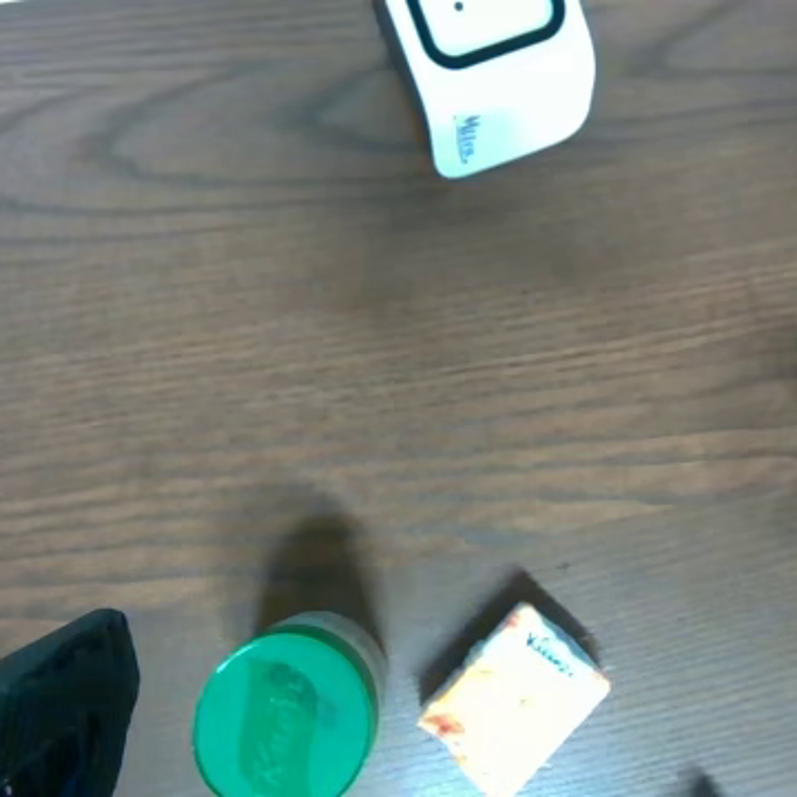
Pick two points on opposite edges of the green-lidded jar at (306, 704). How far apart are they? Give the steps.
Physical span ≈ 6.5 cm
Opposite edges: (198, 704), (379, 704)
Apparent span = 379 − 198 = 181 px
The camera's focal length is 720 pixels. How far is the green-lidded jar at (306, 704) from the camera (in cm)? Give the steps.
Distance = focal length × physical span / apparent span = 720 × 6.5 / 181 = 25.9 cm
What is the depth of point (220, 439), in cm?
36.0
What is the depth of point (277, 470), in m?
0.358
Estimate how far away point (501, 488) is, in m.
0.361
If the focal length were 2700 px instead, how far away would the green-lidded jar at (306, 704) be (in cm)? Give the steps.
Distance = focal length × physical span / apparent span = 2700 × 6.5 / 181 = 97.0 cm
